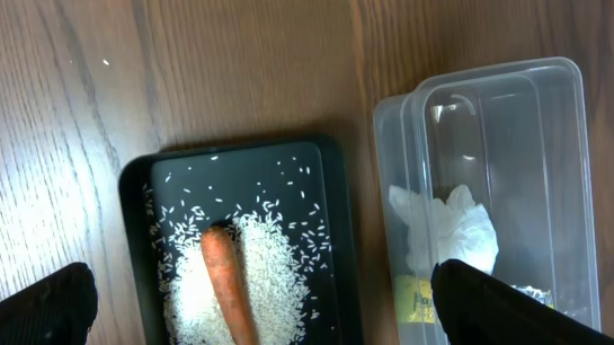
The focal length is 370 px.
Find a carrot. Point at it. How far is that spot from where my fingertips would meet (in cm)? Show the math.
Where the fingertips would meet: at (257, 281), depth: about 9.5 cm
Carrot: at (217, 248), depth: about 31.8 cm
Ahead = object depth - fingertip depth = 31.8 - 9.5 = 22.3 cm
Right of the fingertips: about -3.7 cm
Down from the fingertips: about 5.0 cm
Total distance = sqrt(ahead^2 + right^2 + down^2) = sqrt(22.3^2 + (-3.7)^2 + 5.0^2) = 23.2 cm
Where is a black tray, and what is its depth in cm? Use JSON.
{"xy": [242, 166], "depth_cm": 33.8}
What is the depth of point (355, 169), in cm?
35.4
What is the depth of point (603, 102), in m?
0.380
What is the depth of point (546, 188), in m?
0.307
